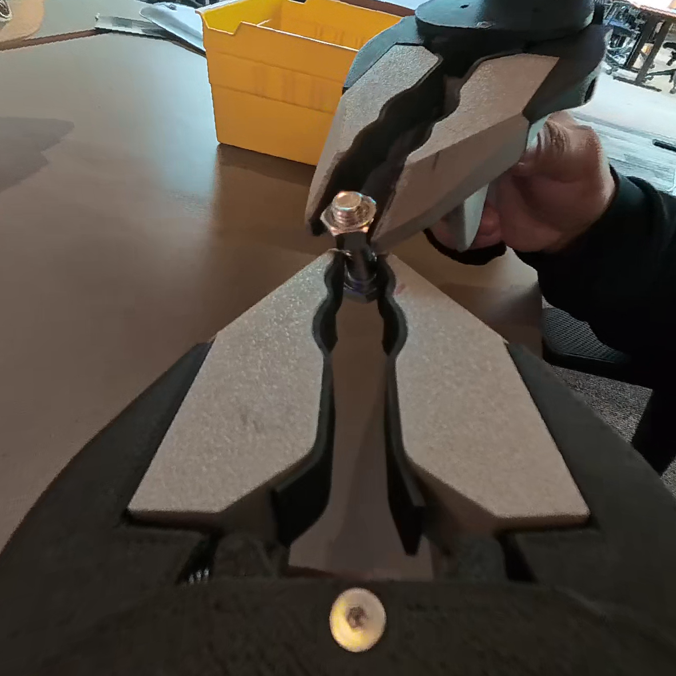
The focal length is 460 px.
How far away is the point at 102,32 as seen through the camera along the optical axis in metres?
0.592

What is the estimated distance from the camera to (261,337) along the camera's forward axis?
9.8cm

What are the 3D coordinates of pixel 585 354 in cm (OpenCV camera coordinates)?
(19.4, 1.1, 34.8)

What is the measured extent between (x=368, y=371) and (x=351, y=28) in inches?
17.30

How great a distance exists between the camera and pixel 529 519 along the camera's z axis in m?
0.065

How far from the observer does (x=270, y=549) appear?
7.8 cm

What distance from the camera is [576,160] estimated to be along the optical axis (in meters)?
0.204

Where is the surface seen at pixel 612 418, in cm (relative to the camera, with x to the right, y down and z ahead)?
(78.2, 22.1, 127.7)

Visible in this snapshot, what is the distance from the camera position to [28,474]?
0.182 m

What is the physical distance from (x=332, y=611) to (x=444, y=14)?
0.213 metres

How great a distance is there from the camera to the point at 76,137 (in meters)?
0.373

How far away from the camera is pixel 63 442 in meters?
0.193

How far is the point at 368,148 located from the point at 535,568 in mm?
130

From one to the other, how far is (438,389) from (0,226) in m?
0.302

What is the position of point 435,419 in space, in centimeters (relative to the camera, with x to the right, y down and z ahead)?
(1.7, 1.3, 7.9)

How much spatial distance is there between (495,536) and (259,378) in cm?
4.7

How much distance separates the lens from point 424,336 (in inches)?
3.81
